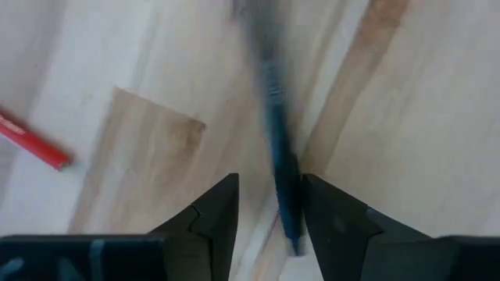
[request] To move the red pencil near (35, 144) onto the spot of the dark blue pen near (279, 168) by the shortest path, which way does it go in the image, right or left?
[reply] Right
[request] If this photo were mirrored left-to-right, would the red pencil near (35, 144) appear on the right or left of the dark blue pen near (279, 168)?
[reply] Right
